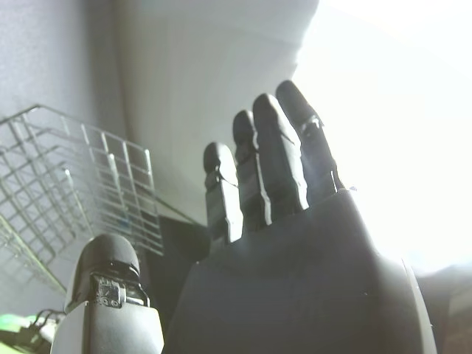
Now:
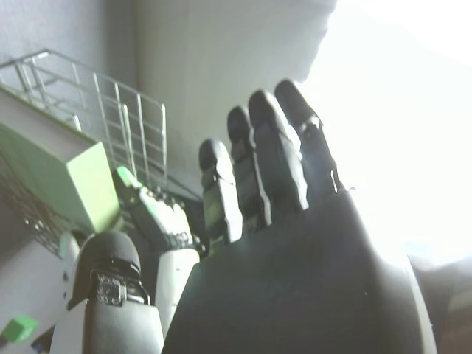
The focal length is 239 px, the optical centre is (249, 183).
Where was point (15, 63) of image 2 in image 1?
[8, 121]
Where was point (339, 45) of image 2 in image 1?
[311, 75]
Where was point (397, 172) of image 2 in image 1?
[380, 185]
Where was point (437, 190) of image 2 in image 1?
[421, 200]
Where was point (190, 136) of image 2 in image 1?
[180, 164]
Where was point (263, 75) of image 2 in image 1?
[244, 106]
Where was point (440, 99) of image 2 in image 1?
[412, 117]
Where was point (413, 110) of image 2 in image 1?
[387, 129]
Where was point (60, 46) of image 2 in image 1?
[49, 99]
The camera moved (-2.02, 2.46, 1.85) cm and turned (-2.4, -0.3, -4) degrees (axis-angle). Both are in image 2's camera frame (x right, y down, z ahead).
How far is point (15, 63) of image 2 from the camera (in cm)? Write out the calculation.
In image 1: (8, 121)
Lens distortion: too large to triangulate
Depth ≈ 23.1 cm
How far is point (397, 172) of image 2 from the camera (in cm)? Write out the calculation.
In image 1: (380, 185)
Lens distortion: small
Corrected for the turn = (380, 185) rotated by (2.4, 0.3, 4) degrees = (381, 184)
Parallax in x = 381 - 397 = -16 px
Pixels from centre = 381 - 249 = 132 px
Depth = (focal length * move right - pixels from centre * move ahead) / parallax = (239 * (-2.02) - 132 * 1.85) / (-16) = (-482.78 - 244.2) / (-16) = -726.98 / (-16) = 45.4 cm
